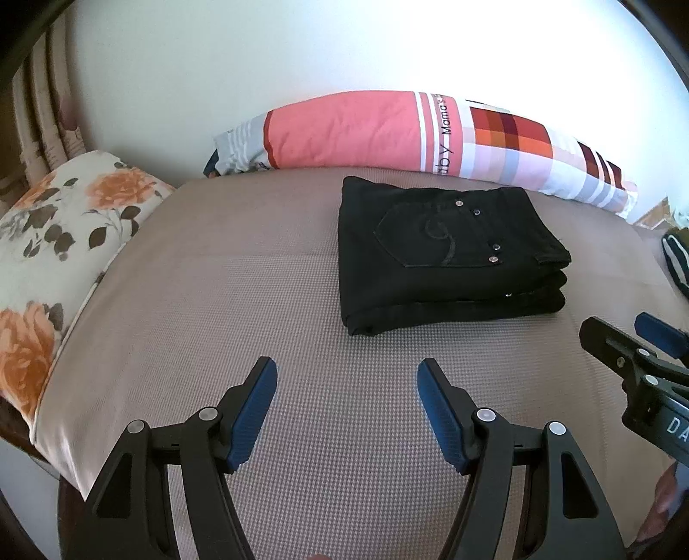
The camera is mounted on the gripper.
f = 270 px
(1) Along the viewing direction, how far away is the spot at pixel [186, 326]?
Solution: It's 0.252 meters away.
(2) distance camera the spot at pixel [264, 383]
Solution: About 0.099 meters from the camera.
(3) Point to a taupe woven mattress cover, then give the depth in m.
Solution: [267, 302], 0.270 meters
